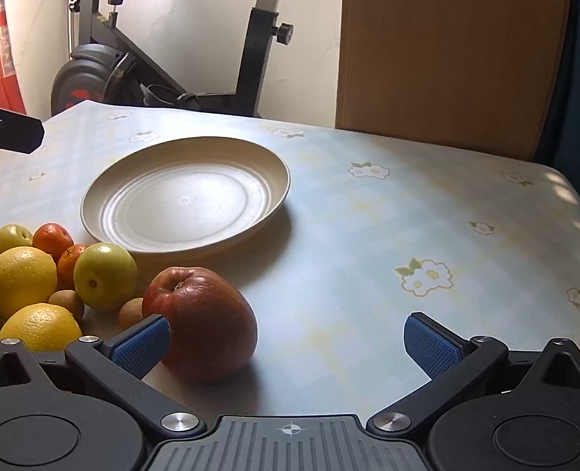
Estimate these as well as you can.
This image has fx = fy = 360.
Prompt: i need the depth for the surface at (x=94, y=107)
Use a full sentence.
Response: The range from the camera to the surface at (x=94, y=107) is 597 millimetres.

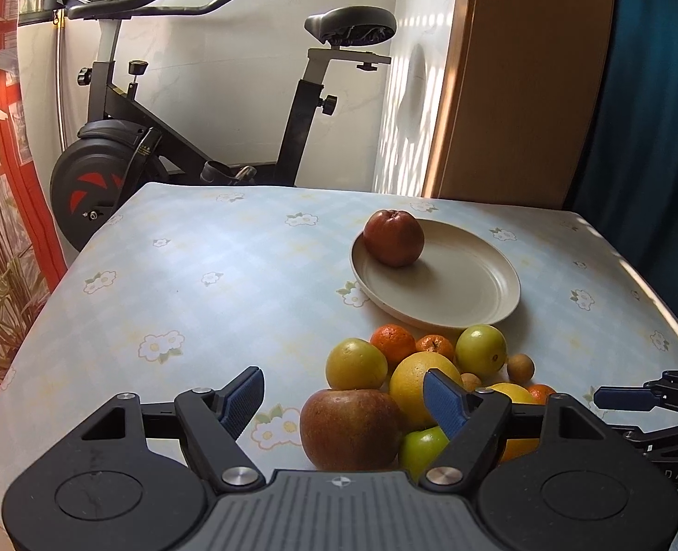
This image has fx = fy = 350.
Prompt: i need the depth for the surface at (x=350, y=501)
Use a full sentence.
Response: The range from the camera to the surface at (x=350, y=501) is 52 millimetres.

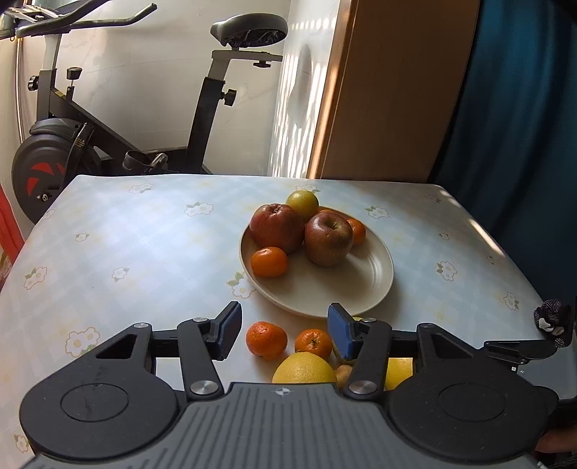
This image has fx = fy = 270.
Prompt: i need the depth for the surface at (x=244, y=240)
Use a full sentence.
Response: The range from the camera to the surface at (x=244, y=240) is 328 millimetres.

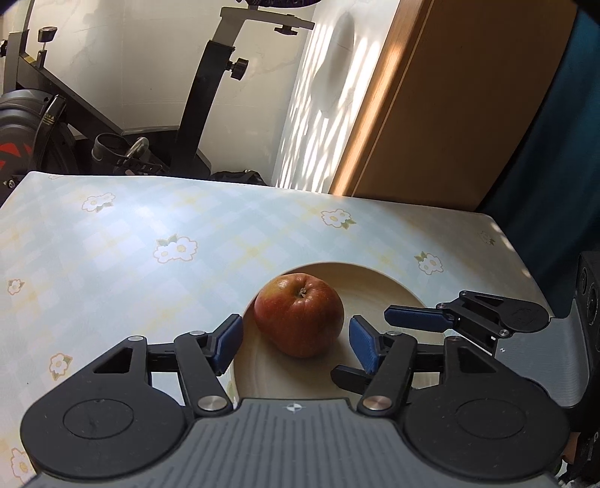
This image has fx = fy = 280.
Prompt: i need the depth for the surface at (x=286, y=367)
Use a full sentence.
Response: The range from the camera to the surface at (x=286, y=367) is 209 millimetres.

